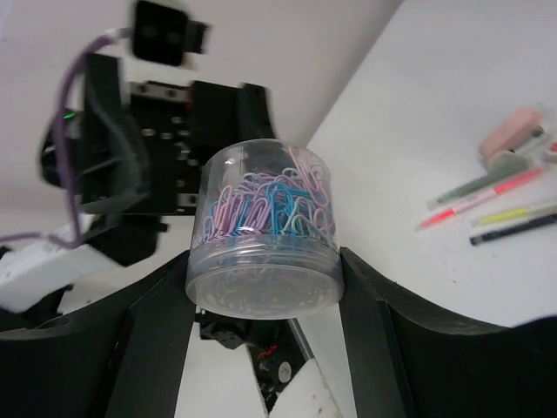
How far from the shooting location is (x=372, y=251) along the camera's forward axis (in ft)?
1.592

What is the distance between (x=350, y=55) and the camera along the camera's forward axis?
0.734 metres

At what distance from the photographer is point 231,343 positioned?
52.5 centimetres

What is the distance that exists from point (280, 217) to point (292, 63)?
2.202ft

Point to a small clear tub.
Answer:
[265,235]

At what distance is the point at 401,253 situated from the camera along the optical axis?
0.443m

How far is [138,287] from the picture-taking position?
99mm

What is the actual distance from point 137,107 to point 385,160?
0.396 metres

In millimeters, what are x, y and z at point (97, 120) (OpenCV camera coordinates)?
(-113, -56, 211)

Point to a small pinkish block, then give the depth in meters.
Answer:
(515, 131), 0.342 meters

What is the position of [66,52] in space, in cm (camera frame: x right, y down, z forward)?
(-35.5, -26.3, 56.4)

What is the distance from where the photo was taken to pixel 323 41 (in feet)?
2.318

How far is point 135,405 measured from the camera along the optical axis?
8.3cm

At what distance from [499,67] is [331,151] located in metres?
0.308

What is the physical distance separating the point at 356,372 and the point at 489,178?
34.7 centimetres

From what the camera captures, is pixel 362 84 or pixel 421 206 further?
pixel 362 84

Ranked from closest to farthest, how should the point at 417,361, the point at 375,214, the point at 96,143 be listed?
1. the point at 417,361
2. the point at 96,143
3. the point at 375,214

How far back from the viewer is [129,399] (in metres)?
0.080

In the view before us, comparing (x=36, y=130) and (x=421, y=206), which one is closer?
(x=421, y=206)
